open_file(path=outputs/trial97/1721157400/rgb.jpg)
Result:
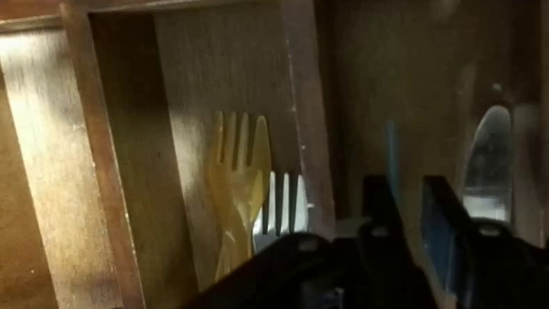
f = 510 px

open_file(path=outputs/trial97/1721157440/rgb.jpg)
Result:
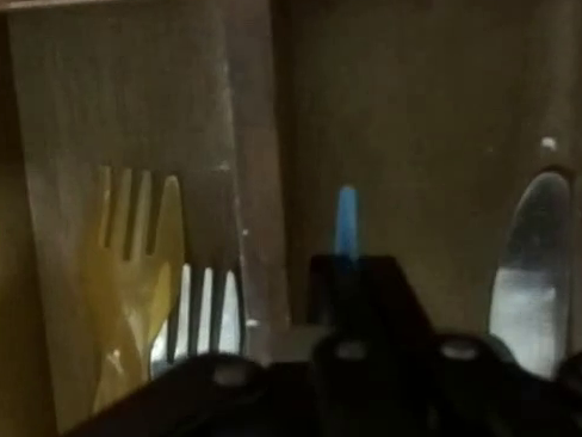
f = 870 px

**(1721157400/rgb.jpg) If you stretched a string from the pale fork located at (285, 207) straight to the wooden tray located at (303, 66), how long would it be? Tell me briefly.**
roughly 7.0cm

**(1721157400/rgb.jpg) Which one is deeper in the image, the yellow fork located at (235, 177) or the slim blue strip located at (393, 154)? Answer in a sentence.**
I think the yellow fork.

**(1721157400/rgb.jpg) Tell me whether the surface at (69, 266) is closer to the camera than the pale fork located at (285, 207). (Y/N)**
N

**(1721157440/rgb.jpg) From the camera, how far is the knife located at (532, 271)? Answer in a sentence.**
It's 20.3cm away.

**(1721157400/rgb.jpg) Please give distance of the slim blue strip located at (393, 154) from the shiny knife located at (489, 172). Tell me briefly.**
3.2cm or so.

